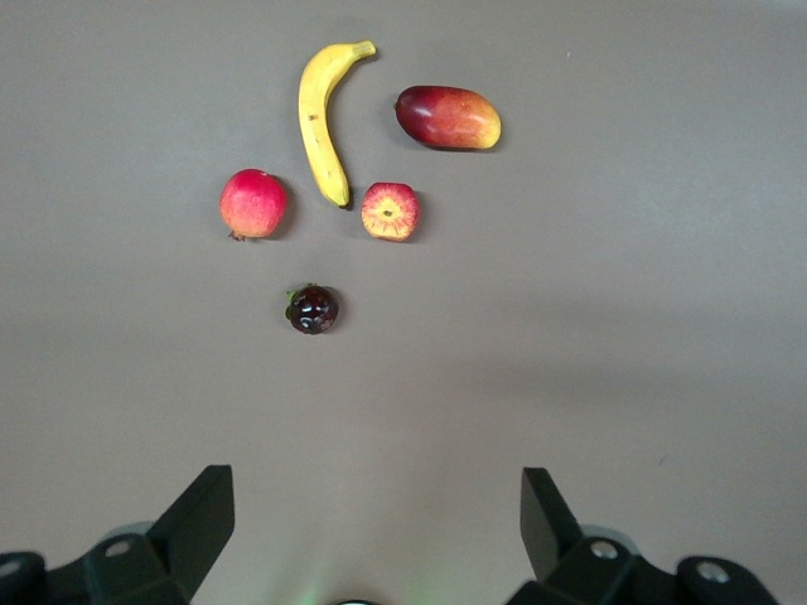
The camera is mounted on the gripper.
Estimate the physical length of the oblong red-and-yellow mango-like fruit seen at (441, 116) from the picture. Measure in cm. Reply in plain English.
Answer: It's 11.7 cm long.
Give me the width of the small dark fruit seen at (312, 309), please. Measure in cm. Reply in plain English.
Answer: Maybe 6.1 cm.
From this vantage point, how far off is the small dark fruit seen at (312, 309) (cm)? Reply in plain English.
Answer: It's 58.8 cm away.
